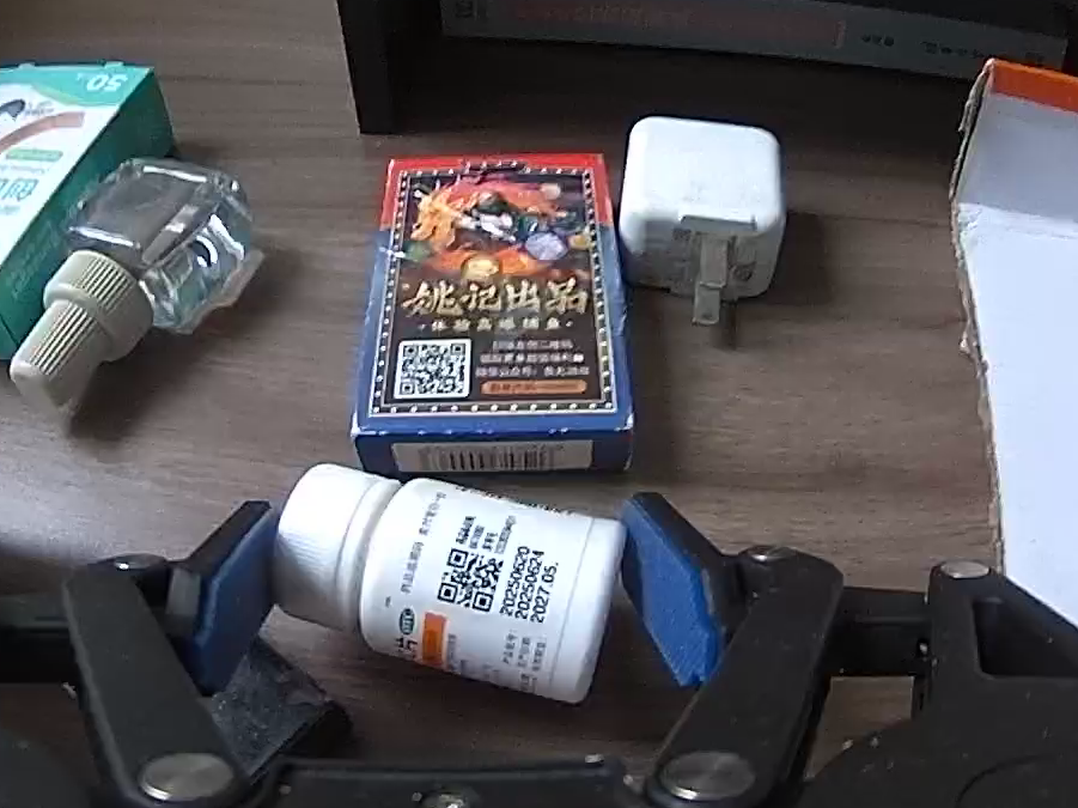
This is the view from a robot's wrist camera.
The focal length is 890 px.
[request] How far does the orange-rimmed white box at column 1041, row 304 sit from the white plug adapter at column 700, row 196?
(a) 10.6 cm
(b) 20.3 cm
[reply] a
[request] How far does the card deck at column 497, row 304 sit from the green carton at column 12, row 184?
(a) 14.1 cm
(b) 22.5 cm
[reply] a
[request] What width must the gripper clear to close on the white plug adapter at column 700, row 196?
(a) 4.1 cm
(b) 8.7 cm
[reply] a
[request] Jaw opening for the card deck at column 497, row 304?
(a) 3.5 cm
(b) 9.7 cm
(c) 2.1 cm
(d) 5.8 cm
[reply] d
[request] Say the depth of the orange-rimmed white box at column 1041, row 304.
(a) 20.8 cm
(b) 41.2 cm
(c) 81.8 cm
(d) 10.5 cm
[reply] a
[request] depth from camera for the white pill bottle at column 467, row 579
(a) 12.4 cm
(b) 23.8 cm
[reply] a
